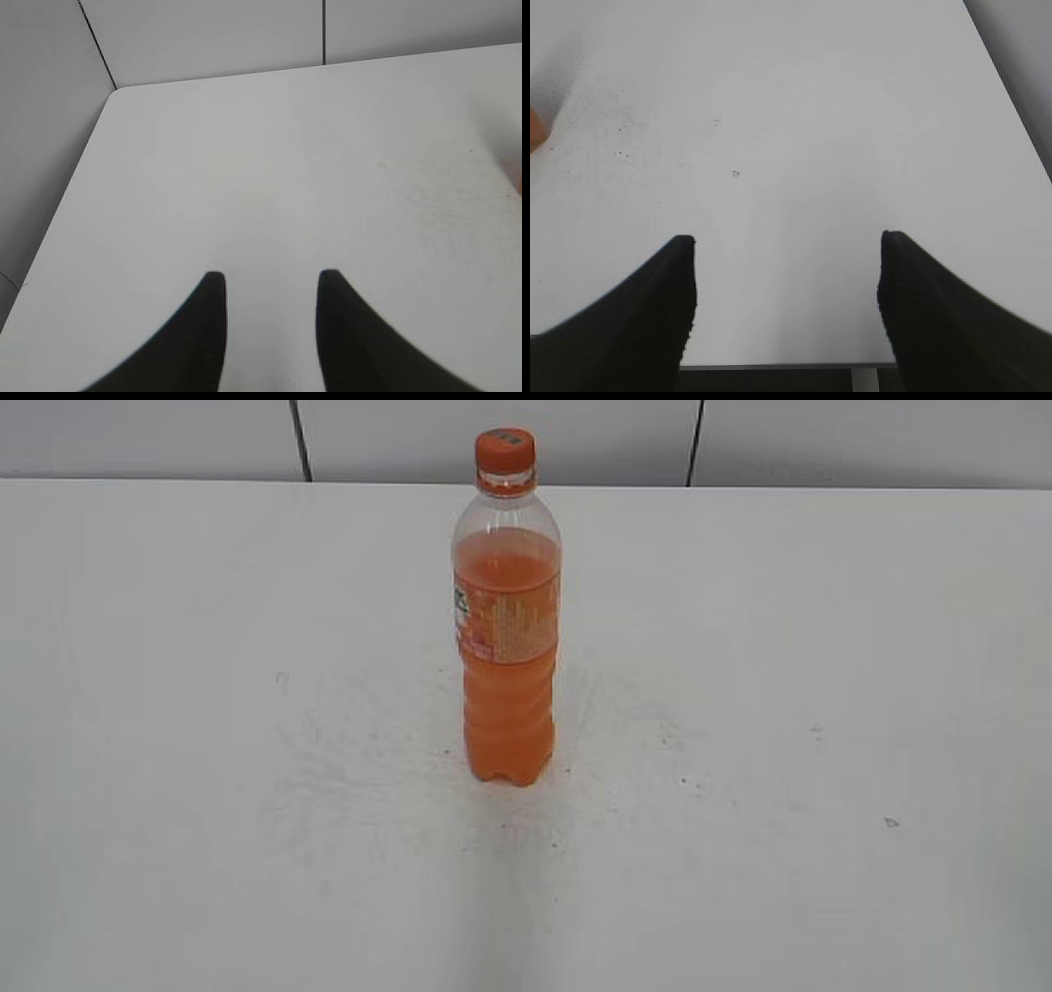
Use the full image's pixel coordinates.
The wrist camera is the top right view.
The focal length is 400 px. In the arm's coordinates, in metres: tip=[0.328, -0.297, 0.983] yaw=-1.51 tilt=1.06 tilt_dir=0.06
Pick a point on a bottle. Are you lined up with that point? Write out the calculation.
Bottle: pixel (536, 128)
Going straight down, the gripper lands at: (786, 389)
Offset right in the picture ≈ -0.267 m
Offset up in the picture ≈ 0.257 m
Picture right, in the arm's axes = (cos(yaw), sin(yaw)) = (cos(-1.51), sin(-1.51)) = (0.061, -0.998)
Picture up, in the arm's axes = (-sin(yaw), cos(yaw)) = (0.998, 0.061)
Move = offset right * picture right + offset up * picture up = -0.267 * (0.061, -0.998) + 0.257 * (0.998, 0.061) = (0.240, 0.282) m
Goal = tip + move = (0.328, -0.297) + (0.240, 0.282) = (0.568, -0.015) m
Distance to move = sqrt(0.240^2 + 0.282^2) = 0.370 m
Lined up (within 0.02 m)? 0.370 >= 0.02, so no
